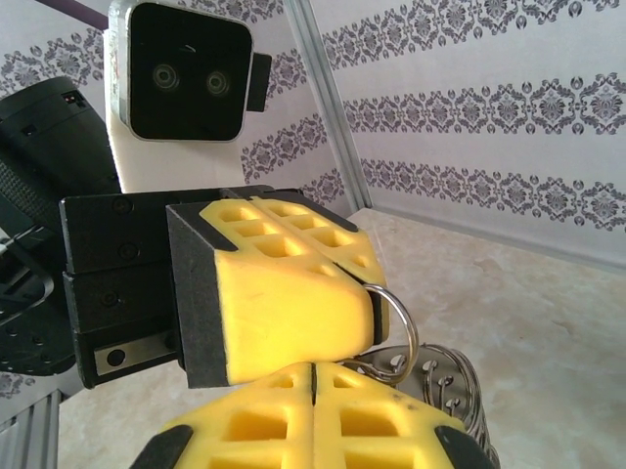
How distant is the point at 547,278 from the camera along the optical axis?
0.516 meters

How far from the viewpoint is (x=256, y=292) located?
9.3cm

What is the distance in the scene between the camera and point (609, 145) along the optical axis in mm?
453

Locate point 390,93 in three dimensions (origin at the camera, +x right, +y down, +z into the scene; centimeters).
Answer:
(14.1, -26.5, 69.8)

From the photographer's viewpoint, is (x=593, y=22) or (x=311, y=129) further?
(x=311, y=129)

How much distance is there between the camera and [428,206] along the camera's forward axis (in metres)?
0.770

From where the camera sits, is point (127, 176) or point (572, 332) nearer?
point (127, 176)

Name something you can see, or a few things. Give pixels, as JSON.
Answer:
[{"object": "silver keyring", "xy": [412, 329]}]

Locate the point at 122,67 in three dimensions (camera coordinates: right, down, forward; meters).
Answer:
(-0.060, -0.054, 0.119)

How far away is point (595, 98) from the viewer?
1.445 feet

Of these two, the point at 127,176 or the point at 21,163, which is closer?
the point at 127,176

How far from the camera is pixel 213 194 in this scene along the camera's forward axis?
0.145 metres

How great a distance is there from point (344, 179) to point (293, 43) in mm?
310

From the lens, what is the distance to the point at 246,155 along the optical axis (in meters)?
0.781

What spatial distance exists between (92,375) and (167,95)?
0.099m

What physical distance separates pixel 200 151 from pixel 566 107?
0.498 meters

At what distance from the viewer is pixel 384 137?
30.47 inches

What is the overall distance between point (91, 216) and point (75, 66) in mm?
625
